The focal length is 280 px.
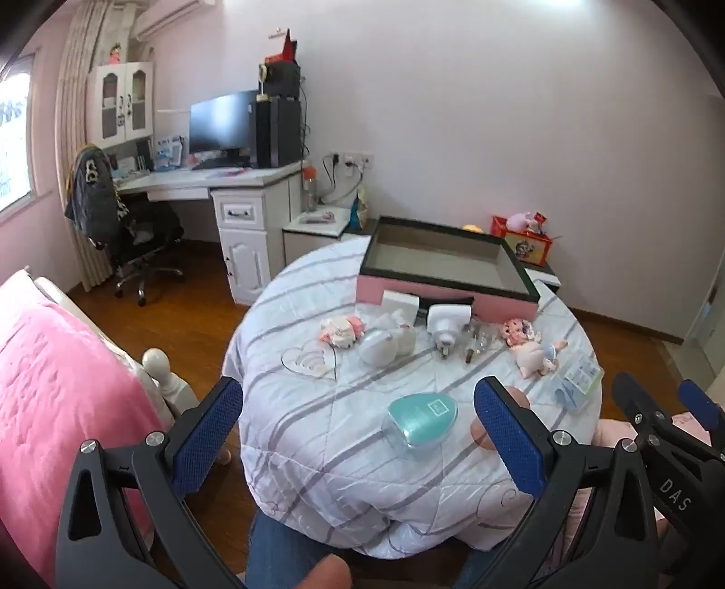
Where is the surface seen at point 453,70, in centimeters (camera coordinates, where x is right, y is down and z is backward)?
(51.2, -119.3, -103.2)

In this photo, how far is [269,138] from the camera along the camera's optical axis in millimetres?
1155

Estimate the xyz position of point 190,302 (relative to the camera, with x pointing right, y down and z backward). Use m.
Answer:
(-1.014, 0.024, -1.502)

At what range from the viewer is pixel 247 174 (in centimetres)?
116.1

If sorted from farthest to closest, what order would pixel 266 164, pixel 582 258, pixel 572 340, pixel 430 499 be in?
pixel 582 258, pixel 266 164, pixel 572 340, pixel 430 499

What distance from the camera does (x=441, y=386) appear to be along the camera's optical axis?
29.2 cm

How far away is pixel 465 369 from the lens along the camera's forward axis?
31.5 centimetres

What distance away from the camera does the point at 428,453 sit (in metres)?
0.22

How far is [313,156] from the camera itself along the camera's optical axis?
1.48m

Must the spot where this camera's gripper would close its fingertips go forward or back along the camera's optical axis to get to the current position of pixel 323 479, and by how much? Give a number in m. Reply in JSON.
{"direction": "forward", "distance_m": 0.091}

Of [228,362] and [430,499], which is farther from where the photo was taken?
[228,362]

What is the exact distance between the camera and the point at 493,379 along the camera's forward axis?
99 mm

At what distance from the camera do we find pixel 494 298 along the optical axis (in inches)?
14.47

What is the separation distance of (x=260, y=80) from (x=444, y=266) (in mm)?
1289

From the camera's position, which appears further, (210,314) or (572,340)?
(210,314)

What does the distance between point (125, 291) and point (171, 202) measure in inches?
32.71

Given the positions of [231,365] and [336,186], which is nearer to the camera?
[231,365]

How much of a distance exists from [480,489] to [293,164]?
1.53 m

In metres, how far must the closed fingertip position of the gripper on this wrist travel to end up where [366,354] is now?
0.17

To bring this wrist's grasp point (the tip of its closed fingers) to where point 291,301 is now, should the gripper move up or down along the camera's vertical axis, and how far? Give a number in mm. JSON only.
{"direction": "up", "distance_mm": 30}

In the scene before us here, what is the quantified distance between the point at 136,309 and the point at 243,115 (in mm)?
1362

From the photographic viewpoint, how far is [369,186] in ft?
4.98

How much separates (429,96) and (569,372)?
4.794ft

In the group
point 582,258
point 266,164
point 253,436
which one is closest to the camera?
point 253,436

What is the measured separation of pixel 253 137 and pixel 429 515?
1489mm

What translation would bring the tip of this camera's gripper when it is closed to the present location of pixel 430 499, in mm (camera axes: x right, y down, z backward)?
(65, 141, -60)

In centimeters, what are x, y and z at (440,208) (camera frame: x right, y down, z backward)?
(48.5, -51.3, -148.7)
